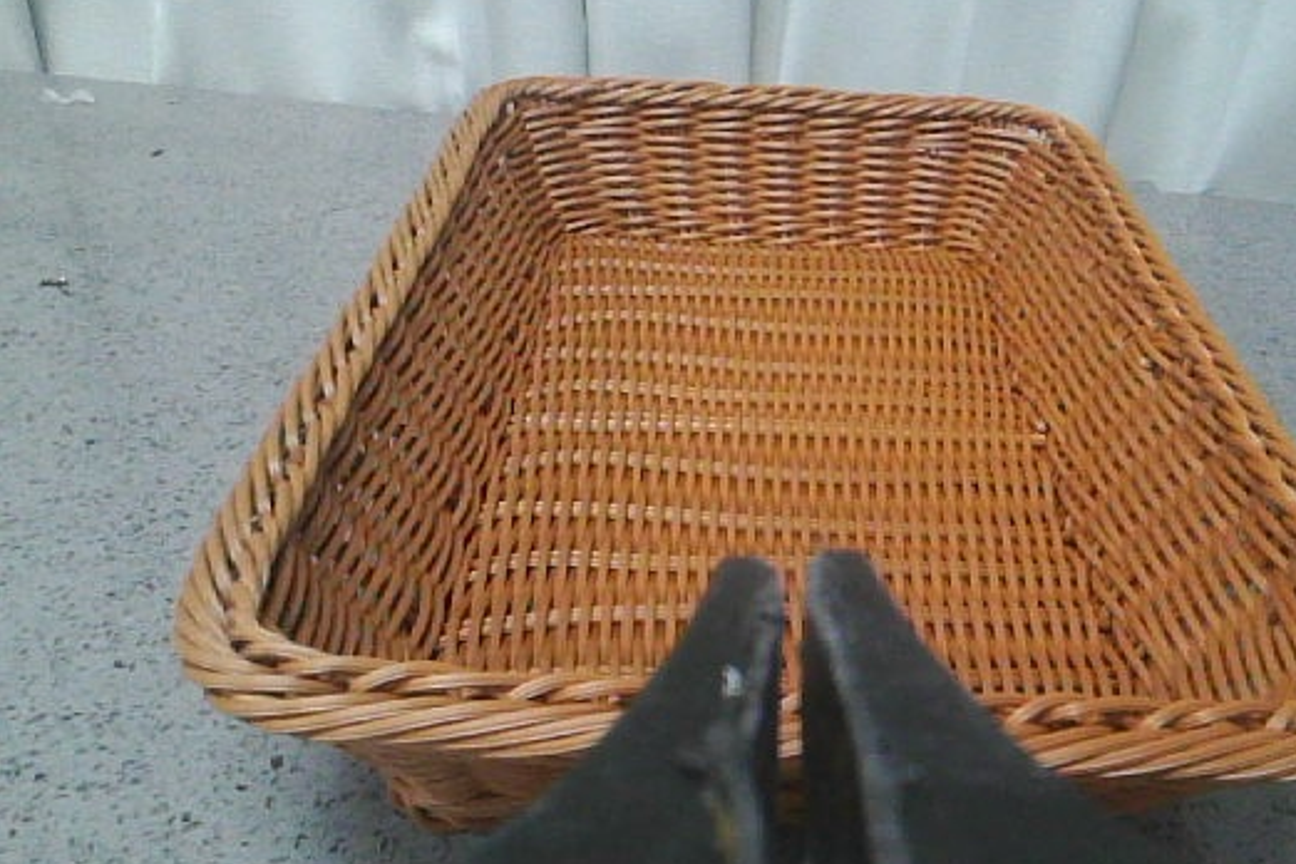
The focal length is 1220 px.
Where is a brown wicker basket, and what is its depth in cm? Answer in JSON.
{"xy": [371, 676], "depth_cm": 21.0}
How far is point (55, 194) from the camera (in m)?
0.508
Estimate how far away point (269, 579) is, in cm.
23.9
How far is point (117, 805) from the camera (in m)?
0.264
